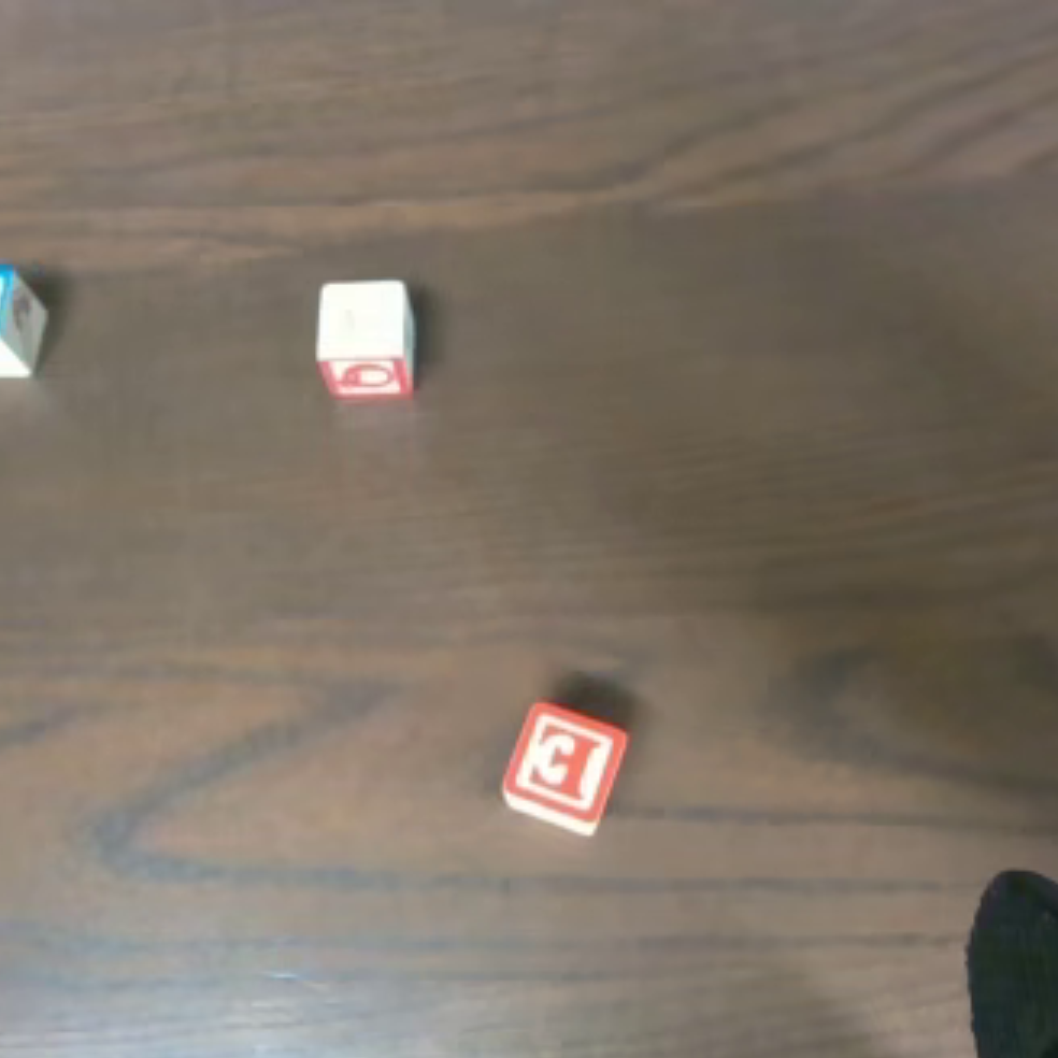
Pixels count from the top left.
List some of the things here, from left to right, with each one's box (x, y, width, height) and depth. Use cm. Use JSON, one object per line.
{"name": "plain white cube", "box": [316, 281, 97, 119], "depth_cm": 36.6}
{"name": "red letter cube", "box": [503, 703, 126, 132], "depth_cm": 31.4}

